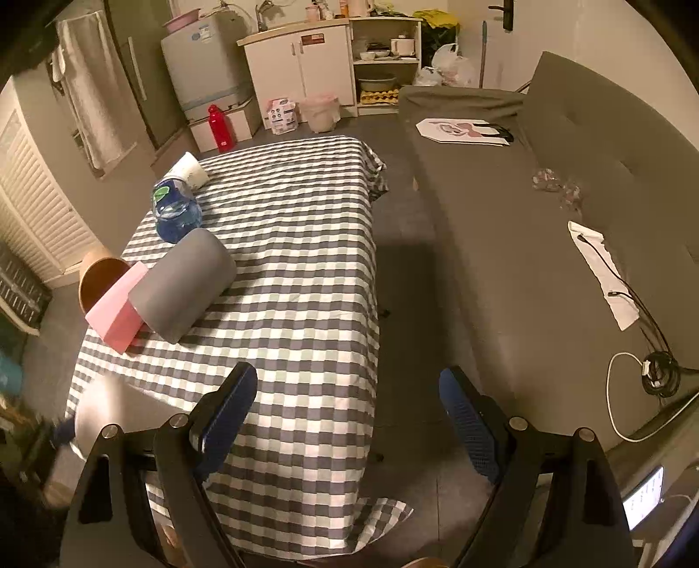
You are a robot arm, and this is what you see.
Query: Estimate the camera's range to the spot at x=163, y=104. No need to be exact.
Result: 118 centimeters
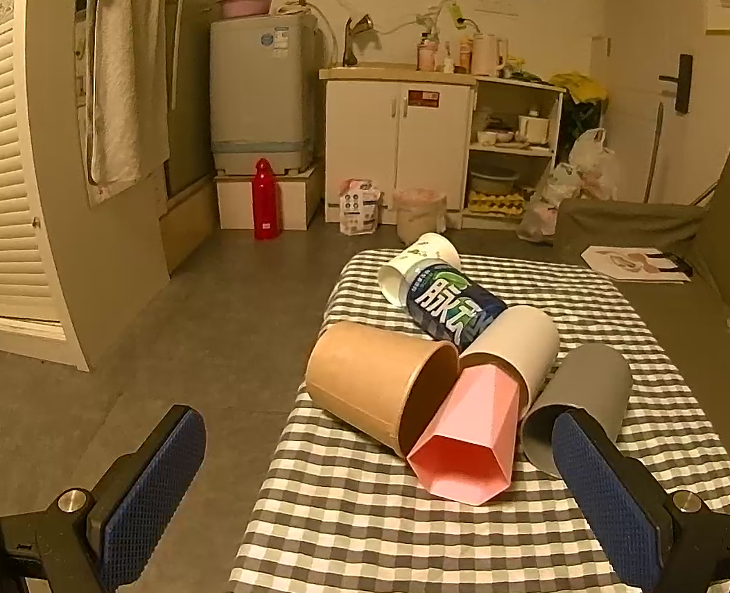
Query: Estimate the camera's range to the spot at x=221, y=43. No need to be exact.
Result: 169 centimeters
